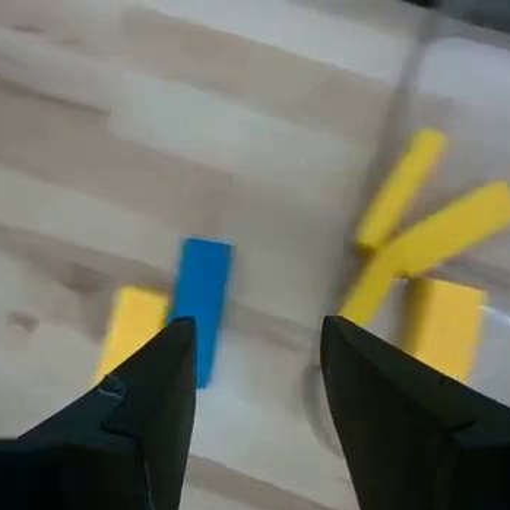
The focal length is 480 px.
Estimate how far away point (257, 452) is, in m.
0.300
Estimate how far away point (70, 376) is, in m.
0.312
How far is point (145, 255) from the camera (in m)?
0.310
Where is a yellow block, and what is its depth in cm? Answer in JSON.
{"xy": [393, 198], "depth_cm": 27.1}
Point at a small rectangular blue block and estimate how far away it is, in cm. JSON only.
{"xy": [199, 300], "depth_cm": 29.1}
